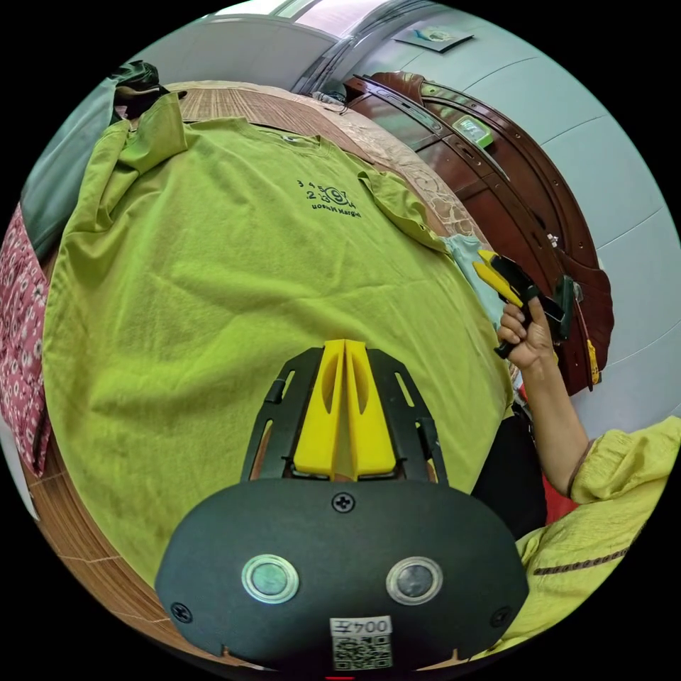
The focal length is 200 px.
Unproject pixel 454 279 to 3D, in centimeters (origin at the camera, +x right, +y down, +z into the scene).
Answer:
(32.1, -19.6, 51.5)

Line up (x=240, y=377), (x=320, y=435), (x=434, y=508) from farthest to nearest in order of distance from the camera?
(x=240, y=377), (x=320, y=435), (x=434, y=508)

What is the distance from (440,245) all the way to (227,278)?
54.8 cm

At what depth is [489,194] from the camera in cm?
73.1

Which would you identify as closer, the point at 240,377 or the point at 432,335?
the point at 240,377

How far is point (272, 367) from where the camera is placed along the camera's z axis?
18.4 centimetres

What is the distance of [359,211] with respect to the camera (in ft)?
1.223

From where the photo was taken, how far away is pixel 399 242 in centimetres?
41.0

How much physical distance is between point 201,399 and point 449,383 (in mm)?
368

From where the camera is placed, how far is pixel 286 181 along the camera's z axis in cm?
27.9

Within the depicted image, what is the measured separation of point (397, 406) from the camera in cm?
8.2

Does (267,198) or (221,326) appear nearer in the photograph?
(221,326)

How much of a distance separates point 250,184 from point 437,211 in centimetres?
90.0

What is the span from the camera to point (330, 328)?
235 millimetres

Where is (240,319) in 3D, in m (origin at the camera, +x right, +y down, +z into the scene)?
(-0.103, -0.027, 0.180)

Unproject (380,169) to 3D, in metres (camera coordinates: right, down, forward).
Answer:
(0.147, -0.726, 0.621)

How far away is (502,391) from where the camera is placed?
1.582 ft

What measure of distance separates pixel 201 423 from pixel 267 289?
5.95 inches

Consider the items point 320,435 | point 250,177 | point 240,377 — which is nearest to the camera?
point 320,435

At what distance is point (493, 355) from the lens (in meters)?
0.497

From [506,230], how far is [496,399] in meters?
0.951

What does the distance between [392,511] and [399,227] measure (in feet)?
1.764

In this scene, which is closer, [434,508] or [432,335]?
[434,508]
